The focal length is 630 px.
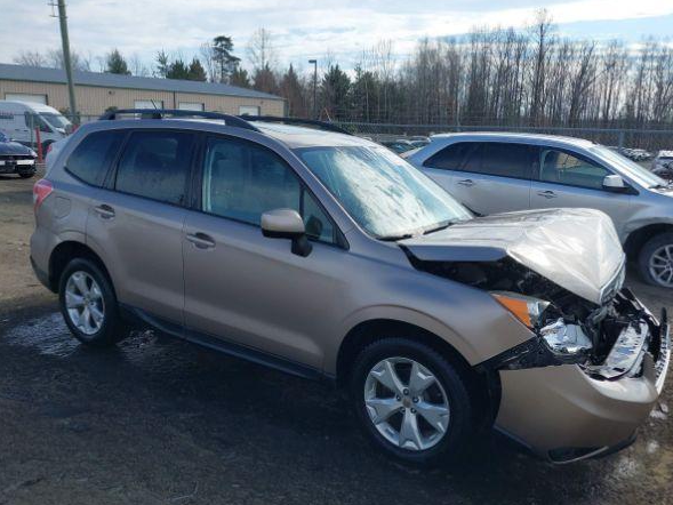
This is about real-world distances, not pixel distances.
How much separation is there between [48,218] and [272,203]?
223 cm

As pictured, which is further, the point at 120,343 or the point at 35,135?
the point at 35,135

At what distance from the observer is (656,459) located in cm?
357

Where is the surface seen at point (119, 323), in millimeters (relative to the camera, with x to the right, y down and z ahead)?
(-1680, 553, 4864)

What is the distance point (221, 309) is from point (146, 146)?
56.9 inches

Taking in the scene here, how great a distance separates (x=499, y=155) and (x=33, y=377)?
618cm

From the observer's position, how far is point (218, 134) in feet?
13.9

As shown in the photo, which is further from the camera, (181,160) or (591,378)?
(181,160)

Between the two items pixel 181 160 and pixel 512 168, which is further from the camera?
pixel 512 168

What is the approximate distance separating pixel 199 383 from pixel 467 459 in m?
1.99

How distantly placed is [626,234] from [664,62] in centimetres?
5411

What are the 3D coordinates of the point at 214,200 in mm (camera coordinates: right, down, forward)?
(-811, -345, 4162)

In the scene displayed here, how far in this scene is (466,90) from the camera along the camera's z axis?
5646 centimetres

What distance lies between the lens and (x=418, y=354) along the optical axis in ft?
10.7

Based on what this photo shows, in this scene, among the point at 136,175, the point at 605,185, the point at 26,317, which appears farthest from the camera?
the point at 605,185

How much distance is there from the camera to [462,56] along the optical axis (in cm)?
5734

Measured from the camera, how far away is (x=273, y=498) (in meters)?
3.10

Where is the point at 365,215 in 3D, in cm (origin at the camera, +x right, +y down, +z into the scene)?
(17, -22, 373)

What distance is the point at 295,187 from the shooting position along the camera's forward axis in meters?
3.84

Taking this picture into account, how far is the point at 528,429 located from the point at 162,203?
9.18 ft

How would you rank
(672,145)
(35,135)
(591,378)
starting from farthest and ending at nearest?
(35,135)
(672,145)
(591,378)

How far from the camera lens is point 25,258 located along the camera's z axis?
818 cm

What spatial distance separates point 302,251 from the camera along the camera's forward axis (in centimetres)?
362
